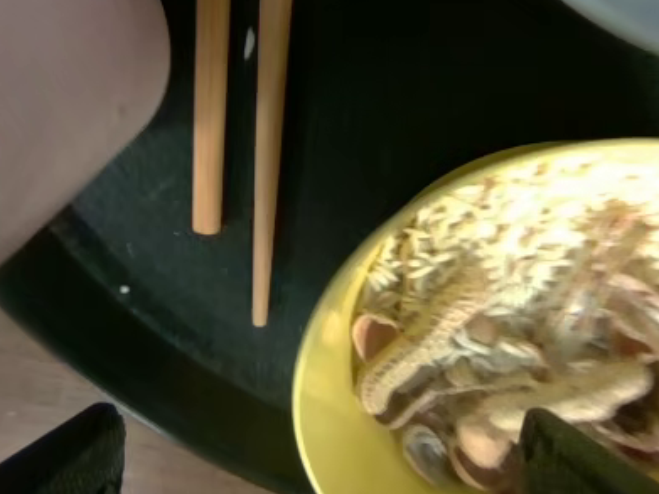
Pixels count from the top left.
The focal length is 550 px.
What's the depth of pixel x=356, y=216 in this frame? Answer in a sentence.
Pixel x=356, y=216 appears at a camera distance of 15.3 centimetres.
What's the distance from my viewpoint to pixel x=460, y=459? Answer in a sentence.
From the viewpoint of this photo, pixel x=460, y=459 is 14.6 centimetres away.
Tell me how far into the scene pixel x=622, y=424 sits, measured from the camera. Answer in a sentence.
Pixel x=622, y=424 lies at roughly 14.4 centimetres from the camera.
Pixel x=305, y=161 vs pixel x=191, y=429: is the first one nearer the camera?
Yes
Tell me the distance from the viewpoint to pixel x=290, y=187. Answer in a sentence.
The depth of pixel x=290, y=187 is 15.2 centimetres.
Depth of pixel x=401, y=430 from the viewer? Answer in a sentence.
Measured from the camera, pixel x=401, y=430 is 15.0 centimetres away.
